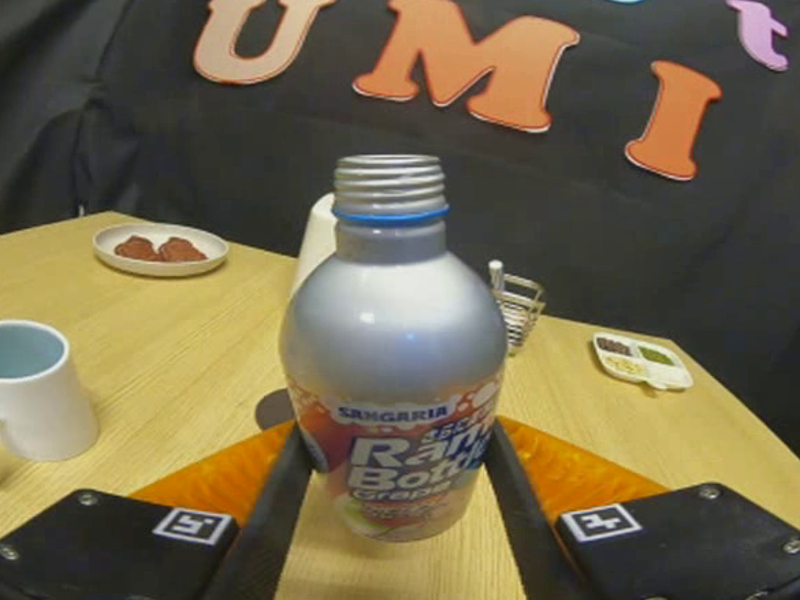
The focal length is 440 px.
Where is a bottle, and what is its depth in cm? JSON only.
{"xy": [394, 331], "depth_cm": 10.3}
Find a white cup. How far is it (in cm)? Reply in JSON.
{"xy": [29, 361], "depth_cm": 22.7}
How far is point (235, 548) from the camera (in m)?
0.07
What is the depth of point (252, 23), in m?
0.83
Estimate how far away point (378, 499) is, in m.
0.12
